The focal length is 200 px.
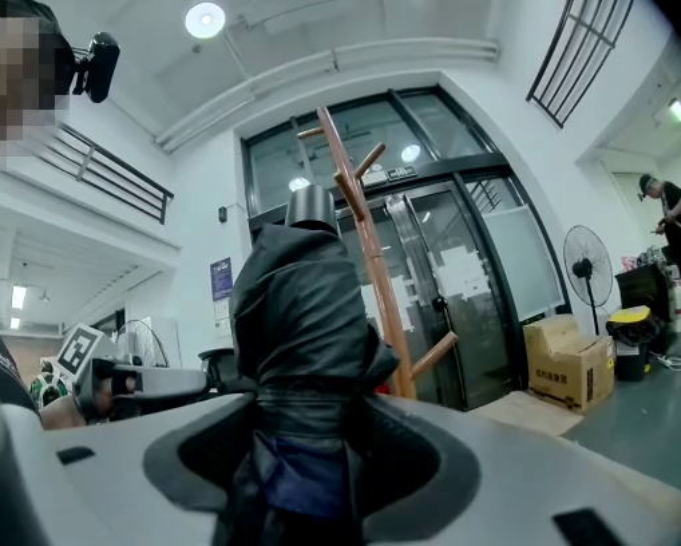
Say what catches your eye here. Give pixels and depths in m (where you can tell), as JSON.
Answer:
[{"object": "umbrella", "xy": [303, 339]}, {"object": "stand", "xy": [371, 257], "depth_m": 0.354}]

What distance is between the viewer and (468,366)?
1.701 metres

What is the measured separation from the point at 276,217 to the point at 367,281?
4.152ft

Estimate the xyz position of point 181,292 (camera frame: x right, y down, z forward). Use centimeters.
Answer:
(-187.4, 19.0, 195.0)

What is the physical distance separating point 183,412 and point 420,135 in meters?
3.298

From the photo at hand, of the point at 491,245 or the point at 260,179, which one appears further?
the point at 260,179

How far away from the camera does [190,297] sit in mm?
1913

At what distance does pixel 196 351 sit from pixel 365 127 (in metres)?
3.653

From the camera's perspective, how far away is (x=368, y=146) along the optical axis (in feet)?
8.430

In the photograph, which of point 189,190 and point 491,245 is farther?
point 189,190

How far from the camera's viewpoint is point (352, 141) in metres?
2.628

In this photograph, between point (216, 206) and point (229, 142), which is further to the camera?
point (229, 142)

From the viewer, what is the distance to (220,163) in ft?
7.758

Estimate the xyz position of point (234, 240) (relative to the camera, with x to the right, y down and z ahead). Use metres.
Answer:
(-1.126, -0.377, 2.001)

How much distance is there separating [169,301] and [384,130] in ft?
12.059

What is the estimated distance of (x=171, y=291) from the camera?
1979 millimetres

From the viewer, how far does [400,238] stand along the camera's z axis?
6.846ft

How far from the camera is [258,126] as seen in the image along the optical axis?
8.838ft
